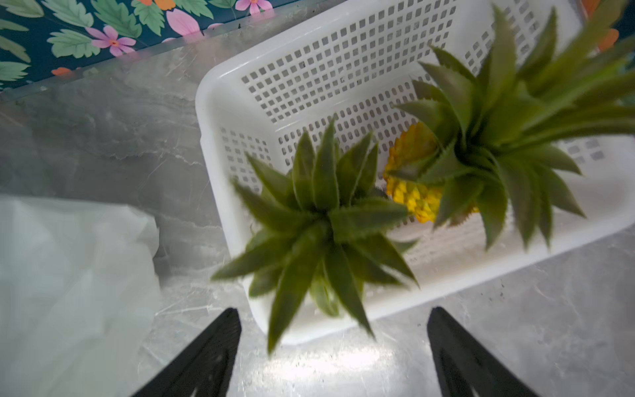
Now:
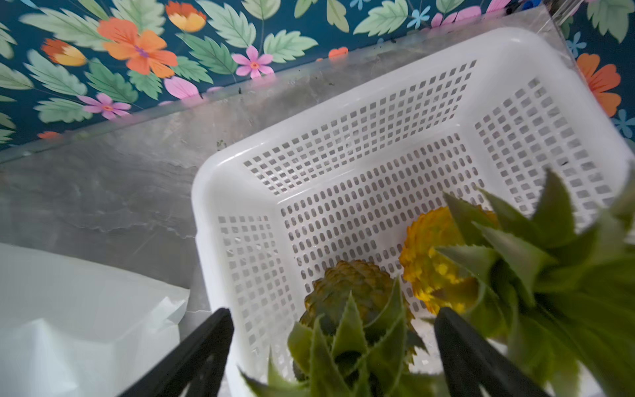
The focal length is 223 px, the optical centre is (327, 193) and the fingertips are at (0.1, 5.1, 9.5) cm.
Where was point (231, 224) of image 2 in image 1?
[232, 137]
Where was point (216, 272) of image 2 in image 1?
[218, 167]
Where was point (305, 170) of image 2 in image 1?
[299, 96]
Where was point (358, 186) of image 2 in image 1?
[350, 116]
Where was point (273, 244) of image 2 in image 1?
[270, 166]
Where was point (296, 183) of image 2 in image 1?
[292, 111]
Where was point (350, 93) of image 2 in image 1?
[340, 7]
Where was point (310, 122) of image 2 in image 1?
[302, 37]
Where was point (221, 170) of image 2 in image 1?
[221, 84]
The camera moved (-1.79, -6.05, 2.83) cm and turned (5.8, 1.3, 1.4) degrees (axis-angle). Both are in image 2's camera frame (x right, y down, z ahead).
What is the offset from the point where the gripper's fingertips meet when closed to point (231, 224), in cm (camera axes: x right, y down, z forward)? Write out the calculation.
In image 1: (232, 137)
Lens distortion: small, but non-square pixels can throw off triangulation
Estimated depth ≈ 22.2 cm
Right of the camera ≈ -9.6 cm
Down from the camera ≈ 2.9 cm
Offset = (right, down, depth) - fingertips = (-9.6, 2.9, 22.2) - (0.1, 5.1, 9.5) = (-9.7, -2.2, 12.7) cm
Between the fingers? no
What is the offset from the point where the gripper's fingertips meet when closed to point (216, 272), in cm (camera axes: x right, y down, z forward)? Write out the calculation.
In image 1: (218, 167)
Lens distortion: small, but non-square pixels can throw off triangulation
Estimated depth ≈ 18.9 cm
Right of the camera ≈ -9.4 cm
Down from the camera ≈ 6.3 cm
Offset = (right, down, depth) - fingertips = (-9.4, 6.3, 18.9) - (0.1, 5.1, 9.5) = (-9.5, 1.2, 9.4) cm
Between the fingers? no
